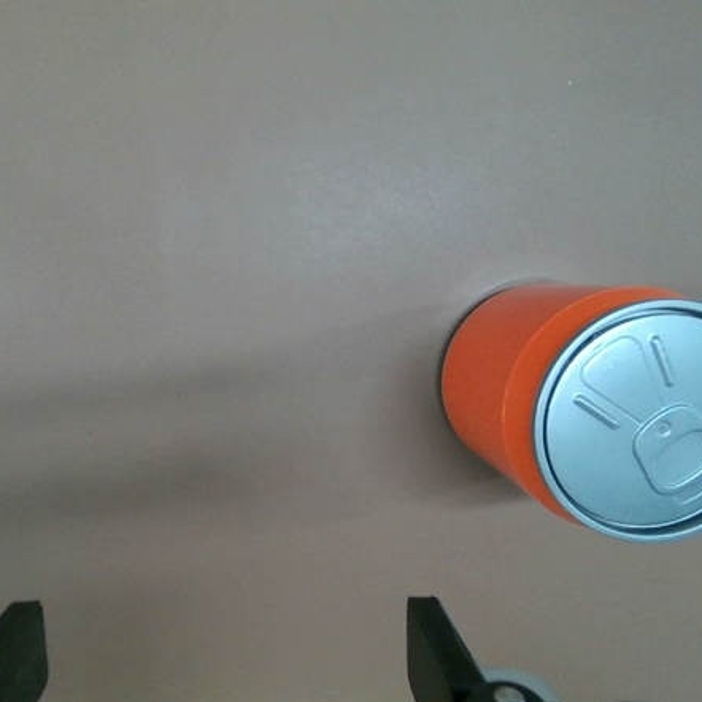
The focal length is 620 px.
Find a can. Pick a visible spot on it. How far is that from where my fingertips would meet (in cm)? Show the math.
Where the fingertips would meet: at (227, 607), depth ≈ 16.4 cm
Can: at (618, 401), depth ≈ 40.7 cm
Ahead = object depth - fingertip depth = 40.7 - 16.4 = 24.3 cm
Right of the fingertips ≈ 24.5 cm
Down from the fingertips ≈ -4.8 cm
Distance = √(ahead² + right² + down²) = √(24.3² + 24.5² + (-4.8)²) = 34.8 cm
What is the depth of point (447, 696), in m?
0.119
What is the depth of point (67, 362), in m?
0.607
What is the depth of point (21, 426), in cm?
61.9
